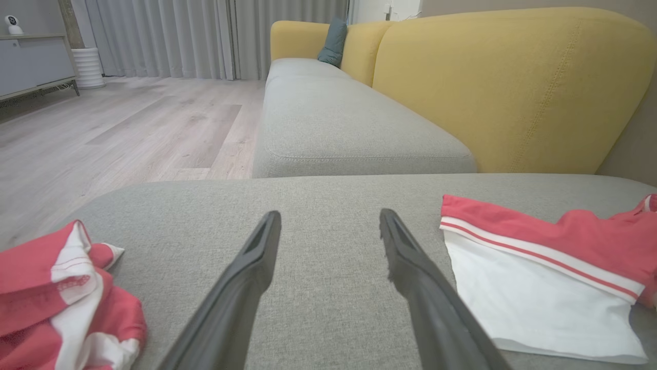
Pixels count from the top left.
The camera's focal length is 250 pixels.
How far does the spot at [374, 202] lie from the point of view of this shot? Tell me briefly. The spot at [374, 202] appears at a camera distance of 12.8 in.
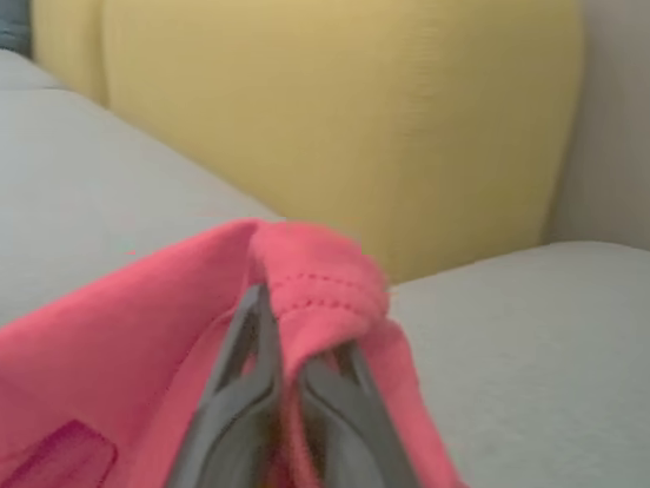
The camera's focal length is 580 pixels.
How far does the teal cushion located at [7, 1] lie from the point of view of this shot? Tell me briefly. The teal cushion located at [7, 1] appears at a camera distance of 78.0 in.
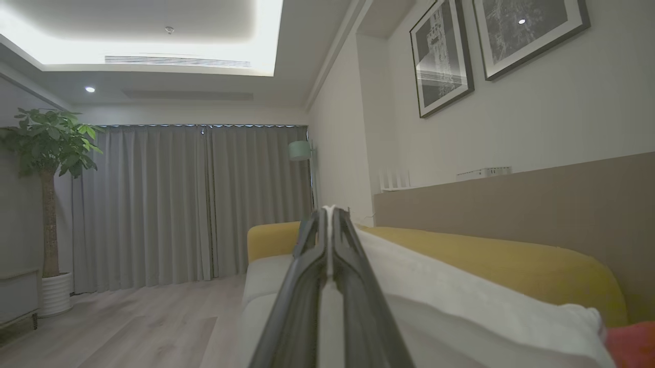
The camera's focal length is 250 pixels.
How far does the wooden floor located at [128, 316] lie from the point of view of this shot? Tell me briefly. The wooden floor located at [128, 316] appears at a camera distance of 83.1 in.
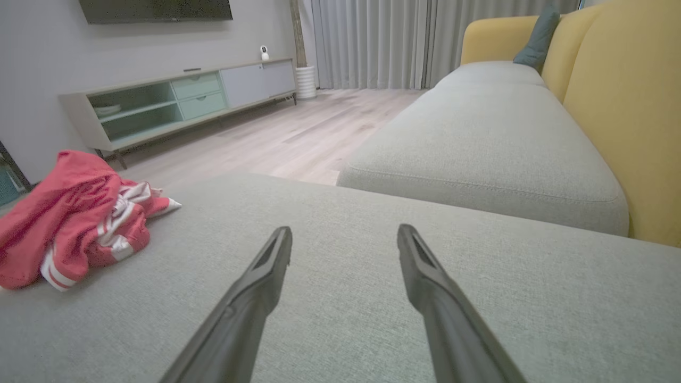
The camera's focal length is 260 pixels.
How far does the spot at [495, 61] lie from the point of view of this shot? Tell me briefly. The spot at [495, 61] appears at a camera distance of 81.0 in.
